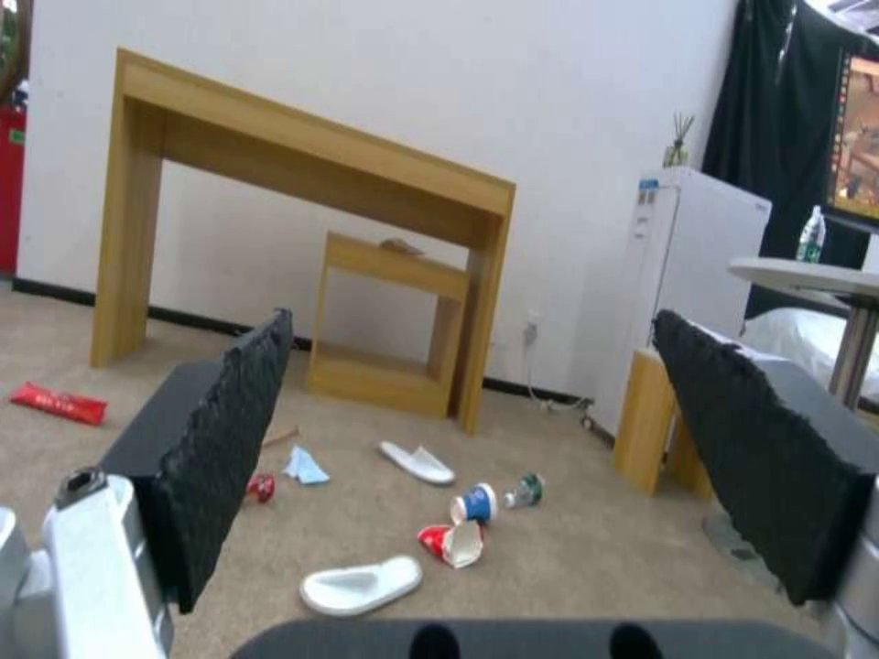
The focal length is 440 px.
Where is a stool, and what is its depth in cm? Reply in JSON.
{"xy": [349, 373], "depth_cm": 175.7}
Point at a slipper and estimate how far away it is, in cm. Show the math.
Pixel: (349, 591)
Edges: (304, 600), (421, 576)
Span in pixels = √((421 - 304)² + (600 - 576)²) = 119 px
Real span ≈ 24.4 cm
Distance = focal length × real span / span in pixels = 440 × 24.4 / 119 = 90.2 cm
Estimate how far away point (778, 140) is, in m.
2.68
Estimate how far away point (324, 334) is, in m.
2.20
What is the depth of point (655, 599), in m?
1.12
